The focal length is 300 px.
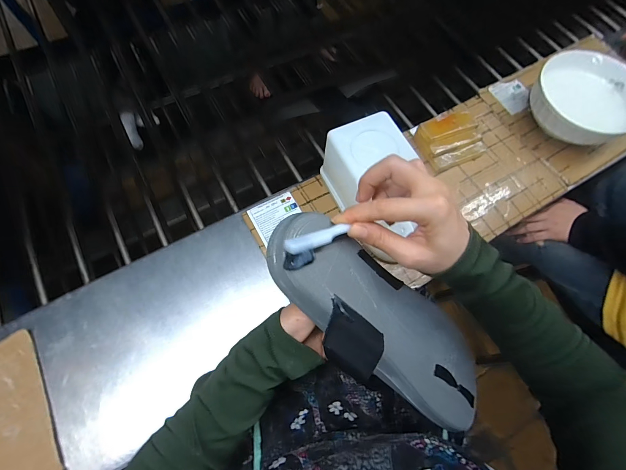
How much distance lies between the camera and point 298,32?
109.3 centimetres

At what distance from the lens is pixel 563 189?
20.54 inches

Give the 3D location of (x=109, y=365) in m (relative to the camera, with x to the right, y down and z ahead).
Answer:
(-0.265, 0.170, 0.395)

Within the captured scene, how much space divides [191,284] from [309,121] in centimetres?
36.3

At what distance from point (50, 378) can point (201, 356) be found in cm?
18.7

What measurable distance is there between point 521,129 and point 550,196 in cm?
14.3

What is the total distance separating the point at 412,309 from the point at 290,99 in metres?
0.44

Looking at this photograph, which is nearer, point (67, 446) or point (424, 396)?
point (424, 396)

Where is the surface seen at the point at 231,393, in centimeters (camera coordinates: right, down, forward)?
(-7.2, 14.1, 26.8)

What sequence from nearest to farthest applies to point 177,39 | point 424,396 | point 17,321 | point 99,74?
point 424,396, point 17,321, point 99,74, point 177,39

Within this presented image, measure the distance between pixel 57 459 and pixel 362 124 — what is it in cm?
55.7

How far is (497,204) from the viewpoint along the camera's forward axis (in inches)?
19.60

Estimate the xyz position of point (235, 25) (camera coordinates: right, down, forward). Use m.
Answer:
(-0.279, -0.752, 1.086)

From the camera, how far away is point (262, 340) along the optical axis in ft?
0.87

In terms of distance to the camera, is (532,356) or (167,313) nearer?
(532,356)

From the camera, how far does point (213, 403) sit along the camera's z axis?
27.1 centimetres

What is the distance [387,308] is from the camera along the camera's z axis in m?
0.27

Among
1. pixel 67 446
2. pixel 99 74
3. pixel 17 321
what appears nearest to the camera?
pixel 67 446

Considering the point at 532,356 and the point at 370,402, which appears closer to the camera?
the point at 532,356

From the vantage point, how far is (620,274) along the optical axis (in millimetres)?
523

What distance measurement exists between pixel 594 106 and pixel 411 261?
0.61 meters

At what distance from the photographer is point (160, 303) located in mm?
424

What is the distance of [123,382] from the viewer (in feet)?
1.27
